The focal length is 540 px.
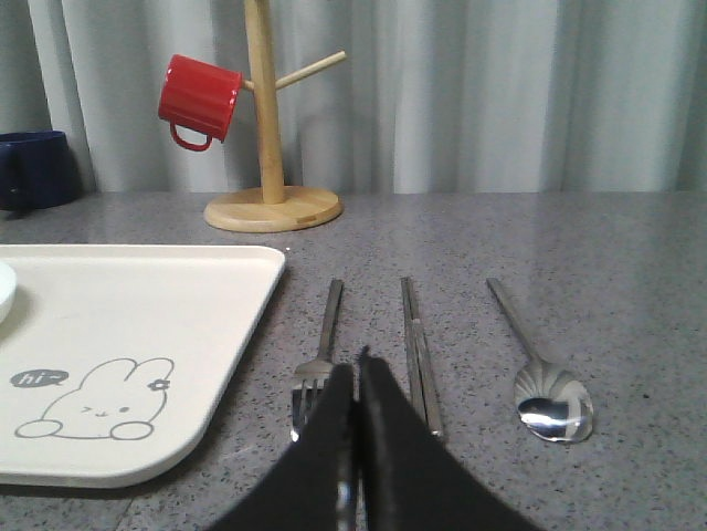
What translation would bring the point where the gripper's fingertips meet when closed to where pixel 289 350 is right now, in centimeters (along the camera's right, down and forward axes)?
(-3.9, 2.7, 21.4)

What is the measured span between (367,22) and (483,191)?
0.783 feet

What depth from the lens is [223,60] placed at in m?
0.636

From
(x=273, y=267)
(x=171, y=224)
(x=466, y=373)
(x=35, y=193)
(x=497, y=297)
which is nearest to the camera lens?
(x=466, y=373)

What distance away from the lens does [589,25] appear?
0.591 m

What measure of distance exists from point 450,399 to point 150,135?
55.9cm

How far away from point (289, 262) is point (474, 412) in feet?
0.764

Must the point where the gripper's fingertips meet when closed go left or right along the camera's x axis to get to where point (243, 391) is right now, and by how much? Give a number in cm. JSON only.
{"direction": "left", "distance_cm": 6.0}

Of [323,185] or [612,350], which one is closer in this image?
[612,350]

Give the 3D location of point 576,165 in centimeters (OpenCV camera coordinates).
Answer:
(26.7, -10.3, 64.6)

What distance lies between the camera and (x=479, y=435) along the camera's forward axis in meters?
0.258

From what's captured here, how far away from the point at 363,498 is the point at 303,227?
46.2 cm

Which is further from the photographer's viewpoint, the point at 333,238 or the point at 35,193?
the point at 35,193

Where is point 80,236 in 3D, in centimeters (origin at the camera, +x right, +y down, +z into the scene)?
(-26.3, -1.6, 53.5)

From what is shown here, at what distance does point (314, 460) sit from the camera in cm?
7.7

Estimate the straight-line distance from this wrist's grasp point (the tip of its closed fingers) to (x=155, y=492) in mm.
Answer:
156

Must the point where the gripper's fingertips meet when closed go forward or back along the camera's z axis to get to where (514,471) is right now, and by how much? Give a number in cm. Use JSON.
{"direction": "forward", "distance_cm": 12.0}

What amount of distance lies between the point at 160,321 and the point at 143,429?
11.2 centimetres

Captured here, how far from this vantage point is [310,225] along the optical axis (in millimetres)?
551

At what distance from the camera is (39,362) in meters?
0.322

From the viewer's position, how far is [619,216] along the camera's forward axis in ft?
1.837

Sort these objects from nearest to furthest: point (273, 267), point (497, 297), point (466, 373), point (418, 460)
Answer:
point (418, 460) < point (466, 373) < point (497, 297) < point (273, 267)

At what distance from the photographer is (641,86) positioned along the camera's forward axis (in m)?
0.601

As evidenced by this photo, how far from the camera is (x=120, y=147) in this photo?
2.281 ft

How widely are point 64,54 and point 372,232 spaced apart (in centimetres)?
44.8

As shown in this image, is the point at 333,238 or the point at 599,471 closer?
the point at 599,471

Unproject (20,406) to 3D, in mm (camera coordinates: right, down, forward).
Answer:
(-170, 79, 283)
